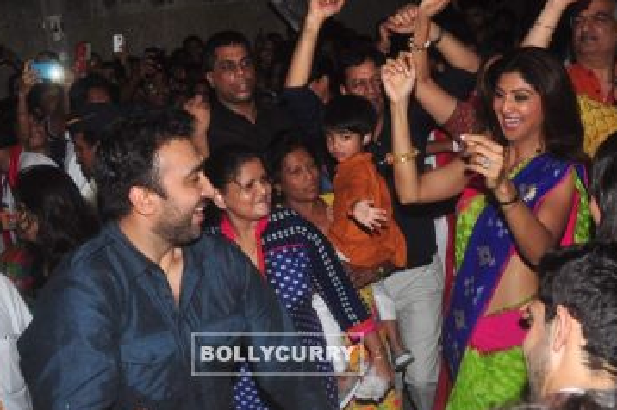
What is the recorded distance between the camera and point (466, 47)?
4.91 meters

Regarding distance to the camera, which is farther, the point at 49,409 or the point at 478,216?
the point at 478,216

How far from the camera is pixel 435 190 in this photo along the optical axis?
3.53 meters

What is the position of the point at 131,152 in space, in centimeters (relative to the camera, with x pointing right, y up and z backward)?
(-55, 16, -252)

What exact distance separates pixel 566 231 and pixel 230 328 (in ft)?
4.21

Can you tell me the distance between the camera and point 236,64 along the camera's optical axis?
490 cm

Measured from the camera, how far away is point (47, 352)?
2247 millimetres

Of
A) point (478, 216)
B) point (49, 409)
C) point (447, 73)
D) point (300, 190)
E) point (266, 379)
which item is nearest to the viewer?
point (49, 409)

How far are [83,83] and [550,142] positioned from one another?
12.1 ft

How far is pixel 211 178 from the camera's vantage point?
11.4 feet

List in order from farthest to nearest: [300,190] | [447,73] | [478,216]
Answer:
[447,73], [300,190], [478,216]

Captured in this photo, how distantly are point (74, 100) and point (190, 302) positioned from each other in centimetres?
360

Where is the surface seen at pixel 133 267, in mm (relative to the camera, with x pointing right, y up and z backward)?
(-524, -188, -2430)

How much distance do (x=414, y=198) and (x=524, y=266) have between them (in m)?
0.69

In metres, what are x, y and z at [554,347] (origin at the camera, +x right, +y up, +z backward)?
(0.52, -0.30, -1.76)

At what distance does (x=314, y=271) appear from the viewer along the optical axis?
342 cm

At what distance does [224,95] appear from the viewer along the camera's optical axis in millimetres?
4887

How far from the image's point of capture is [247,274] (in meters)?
2.68

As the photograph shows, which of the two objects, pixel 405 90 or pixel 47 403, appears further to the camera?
pixel 405 90

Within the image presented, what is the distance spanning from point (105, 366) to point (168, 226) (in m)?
0.48

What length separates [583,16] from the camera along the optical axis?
4.56 m

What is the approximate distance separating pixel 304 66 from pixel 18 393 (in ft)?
8.28

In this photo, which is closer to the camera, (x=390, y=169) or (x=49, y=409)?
(x=49, y=409)
